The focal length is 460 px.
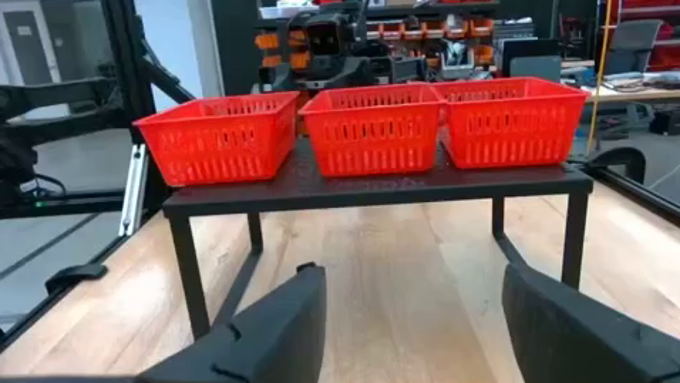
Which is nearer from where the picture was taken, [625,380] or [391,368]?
[625,380]

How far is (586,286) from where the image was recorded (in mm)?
412

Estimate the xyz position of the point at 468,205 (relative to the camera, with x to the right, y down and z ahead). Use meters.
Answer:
(0.177, 0.019, 0.617)

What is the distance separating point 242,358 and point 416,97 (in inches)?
17.30

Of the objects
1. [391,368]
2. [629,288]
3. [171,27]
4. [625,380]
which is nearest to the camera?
[625,380]

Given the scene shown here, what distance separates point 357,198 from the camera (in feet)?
1.165

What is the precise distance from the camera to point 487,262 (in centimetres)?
46.7

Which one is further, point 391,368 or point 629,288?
point 629,288

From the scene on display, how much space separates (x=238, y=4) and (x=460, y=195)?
3831 millimetres

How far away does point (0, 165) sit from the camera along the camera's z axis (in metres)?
0.754

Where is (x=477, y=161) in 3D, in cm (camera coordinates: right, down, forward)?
(11.4, -2.5, 37.1)

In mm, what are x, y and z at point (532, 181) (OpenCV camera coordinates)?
(147, -8, 340)

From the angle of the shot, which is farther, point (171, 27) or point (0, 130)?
point (171, 27)

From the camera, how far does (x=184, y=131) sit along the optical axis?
371mm

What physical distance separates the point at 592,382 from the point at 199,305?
1.159ft

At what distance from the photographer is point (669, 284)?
404 millimetres

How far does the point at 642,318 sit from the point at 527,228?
0.188 m

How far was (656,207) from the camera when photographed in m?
0.563

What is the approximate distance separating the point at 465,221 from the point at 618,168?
0.330 meters

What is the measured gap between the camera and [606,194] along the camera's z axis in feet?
2.052

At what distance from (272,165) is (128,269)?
0.754ft

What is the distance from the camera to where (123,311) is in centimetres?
43.2

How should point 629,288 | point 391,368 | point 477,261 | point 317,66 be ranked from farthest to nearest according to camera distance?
point 317,66 > point 477,261 > point 629,288 > point 391,368
